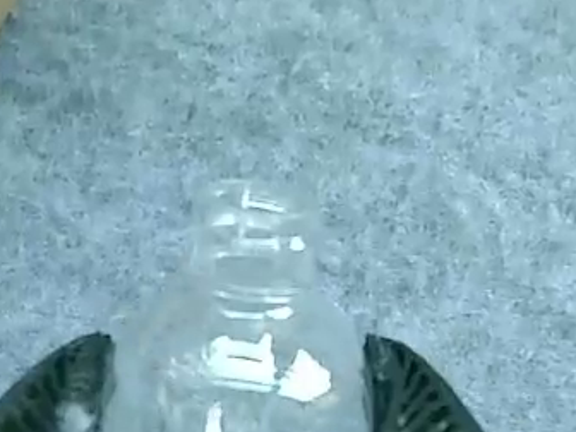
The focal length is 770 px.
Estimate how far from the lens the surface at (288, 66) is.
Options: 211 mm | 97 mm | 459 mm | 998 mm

211 mm

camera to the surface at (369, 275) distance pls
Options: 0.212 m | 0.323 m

0.212 m

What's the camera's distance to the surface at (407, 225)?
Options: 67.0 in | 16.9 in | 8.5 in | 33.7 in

8.5 in

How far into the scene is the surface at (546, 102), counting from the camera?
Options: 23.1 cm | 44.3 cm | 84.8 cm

23.1 cm

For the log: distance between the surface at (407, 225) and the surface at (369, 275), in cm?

1.8 cm

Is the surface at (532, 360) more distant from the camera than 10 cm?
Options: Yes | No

Yes

